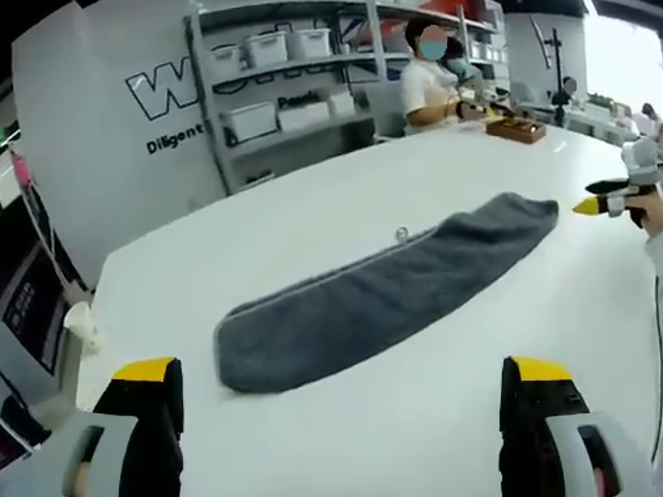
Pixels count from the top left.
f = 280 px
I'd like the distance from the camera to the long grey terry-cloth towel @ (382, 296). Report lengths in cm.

about 40.0 cm

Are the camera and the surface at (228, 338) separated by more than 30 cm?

yes

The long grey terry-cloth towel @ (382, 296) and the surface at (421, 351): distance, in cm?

about 10.7 cm

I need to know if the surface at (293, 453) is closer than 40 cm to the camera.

yes

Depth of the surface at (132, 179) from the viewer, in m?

about 1.908 m

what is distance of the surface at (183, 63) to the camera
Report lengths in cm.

about 174.3 cm

